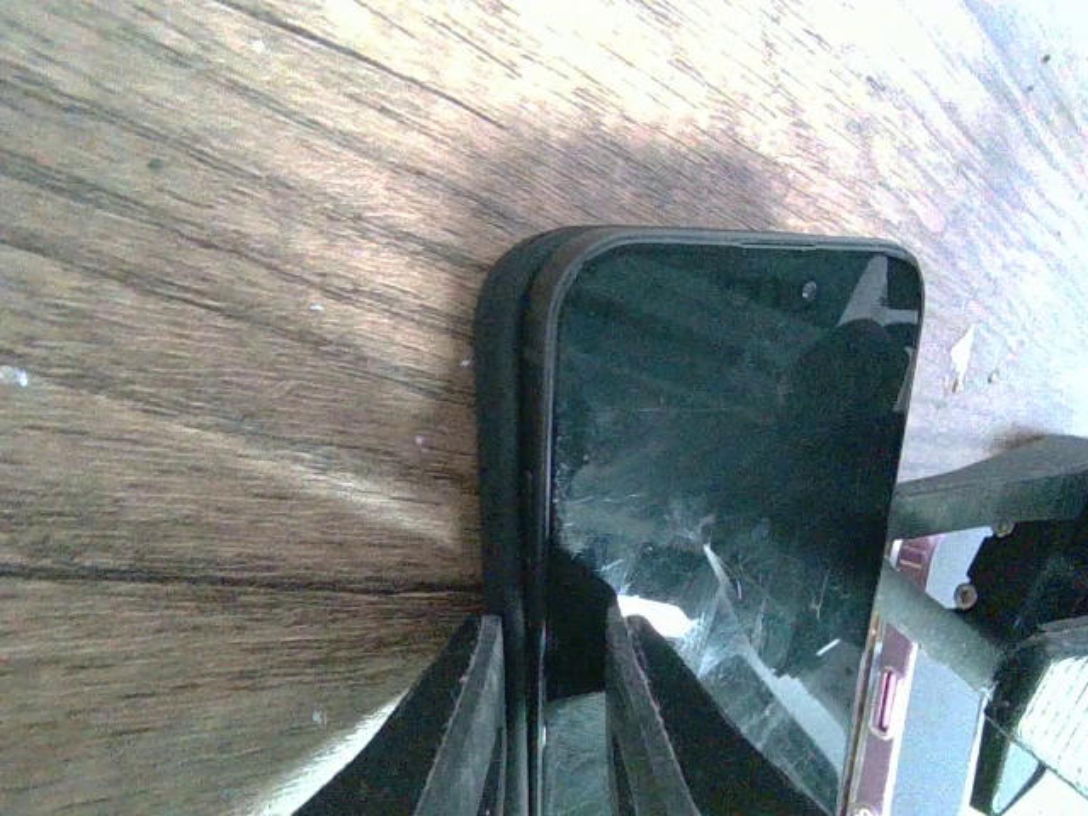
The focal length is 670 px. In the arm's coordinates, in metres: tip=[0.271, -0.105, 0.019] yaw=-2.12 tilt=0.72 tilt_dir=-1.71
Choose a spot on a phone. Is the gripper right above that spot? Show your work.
Phone: pixel (689, 454)
Spot straight below the gripper: (555, 656)
Gap right in the picture ≈ 0.016 m
Gap up in the picture ≈ 0.029 m
Picture right, in the arm's axes = (cos(yaw), sin(yaw)) = (cos(-2.12), sin(-2.12)) = (-0.522, -0.853)
Picture up, in the arm's axes = (-sin(yaw), cos(yaw)) = (0.853, -0.522)
Move = gap right · picture right + gap up · picture up = 0.016 · (-0.522, -0.853) + 0.029 · (0.853, -0.522) = (0.016, -0.029) m
New position = tip + move = (0.271, -0.105) + (0.016, -0.029) = (0.287, -0.134) m
Length of the move = √(0.016² + (-0.029)²) = 0.033 m
Lined up (within 0.02 m)? 0.033 ≥ 0.02, so no
